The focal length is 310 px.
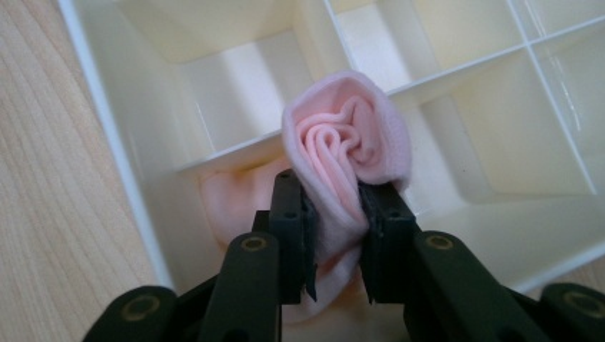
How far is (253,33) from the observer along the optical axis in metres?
0.142

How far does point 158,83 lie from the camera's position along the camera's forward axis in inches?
4.57

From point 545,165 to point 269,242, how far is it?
0.376 feet

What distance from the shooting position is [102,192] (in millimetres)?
137

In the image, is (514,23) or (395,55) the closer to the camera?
(514,23)

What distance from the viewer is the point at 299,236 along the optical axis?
0.074 metres

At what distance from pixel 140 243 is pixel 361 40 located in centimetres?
14.1

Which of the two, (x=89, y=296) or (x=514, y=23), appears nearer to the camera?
(x=514, y=23)

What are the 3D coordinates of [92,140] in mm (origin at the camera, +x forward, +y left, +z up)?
(139, 95, 14)

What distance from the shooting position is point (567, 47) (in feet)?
0.481

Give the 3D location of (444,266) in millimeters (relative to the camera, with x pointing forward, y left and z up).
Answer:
(60, -28, -19)

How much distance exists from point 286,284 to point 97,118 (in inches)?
4.79

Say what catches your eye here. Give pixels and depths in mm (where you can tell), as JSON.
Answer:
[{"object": "rolled pink cloth", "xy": [346, 136]}, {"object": "white divided tray", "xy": [107, 108], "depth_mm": 66}]

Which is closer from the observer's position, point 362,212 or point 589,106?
point 362,212

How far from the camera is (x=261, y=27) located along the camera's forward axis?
140mm

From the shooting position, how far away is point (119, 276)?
13.5 centimetres

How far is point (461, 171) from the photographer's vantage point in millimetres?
152

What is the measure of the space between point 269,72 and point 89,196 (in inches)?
3.88
